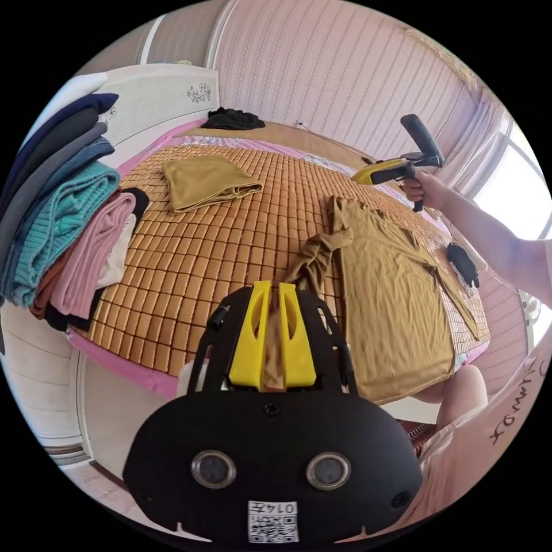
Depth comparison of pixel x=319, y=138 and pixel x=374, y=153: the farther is pixel x=374, y=153.
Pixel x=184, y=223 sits 312 millimeters from the camera.
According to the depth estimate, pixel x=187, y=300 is 238 millimeters from the camera.
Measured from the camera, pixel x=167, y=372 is 182 millimeters away.
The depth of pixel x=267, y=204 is 396 millimeters.
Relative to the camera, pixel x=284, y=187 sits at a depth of 461 millimeters.
